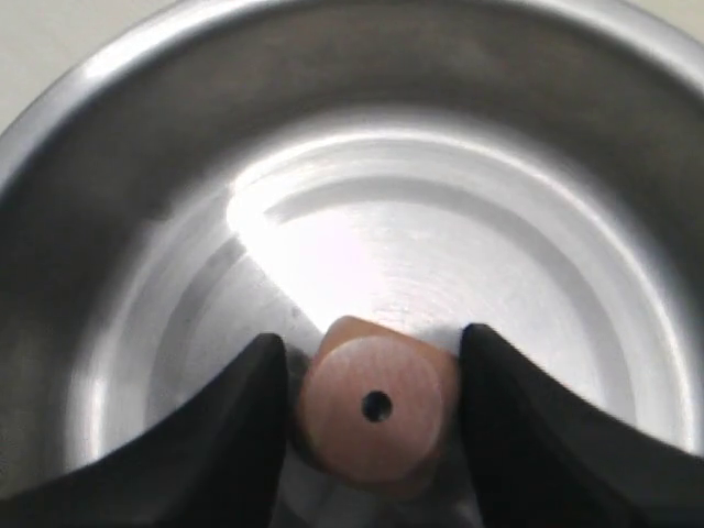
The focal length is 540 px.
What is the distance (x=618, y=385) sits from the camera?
0.127 meters

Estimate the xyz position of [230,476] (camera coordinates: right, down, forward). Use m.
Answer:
(-0.016, 0.031, 0.073)

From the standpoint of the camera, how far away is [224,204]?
0.462 ft

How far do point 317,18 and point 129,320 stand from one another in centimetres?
8.5

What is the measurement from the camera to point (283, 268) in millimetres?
139

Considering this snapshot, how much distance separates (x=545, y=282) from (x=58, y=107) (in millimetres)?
114

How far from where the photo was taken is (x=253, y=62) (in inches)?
4.85

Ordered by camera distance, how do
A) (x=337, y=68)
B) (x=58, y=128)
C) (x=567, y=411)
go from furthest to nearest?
(x=337, y=68) → (x=58, y=128) → (x=567, y=411)

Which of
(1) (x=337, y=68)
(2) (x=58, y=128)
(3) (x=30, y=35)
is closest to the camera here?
(2) (x=58, y=128)

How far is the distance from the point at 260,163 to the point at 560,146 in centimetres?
7.5

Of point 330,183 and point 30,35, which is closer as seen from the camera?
point 330,183

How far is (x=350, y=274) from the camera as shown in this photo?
0.137 m

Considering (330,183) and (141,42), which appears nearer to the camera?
(141,42)

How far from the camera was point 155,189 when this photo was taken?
0.133m

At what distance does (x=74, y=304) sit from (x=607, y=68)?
128 mm

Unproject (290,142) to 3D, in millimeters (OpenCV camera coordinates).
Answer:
(-16, -26, 141)

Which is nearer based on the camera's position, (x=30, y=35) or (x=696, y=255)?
(x=696, y=255)

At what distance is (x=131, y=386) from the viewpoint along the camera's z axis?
13.3 centimetres

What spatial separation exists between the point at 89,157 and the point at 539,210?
0.347ft

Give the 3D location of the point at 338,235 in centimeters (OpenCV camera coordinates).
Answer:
(-0.3, -0.2, 14.0)

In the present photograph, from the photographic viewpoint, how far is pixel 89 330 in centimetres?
13.2

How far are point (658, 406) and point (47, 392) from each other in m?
0.139

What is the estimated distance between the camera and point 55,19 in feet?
0.538
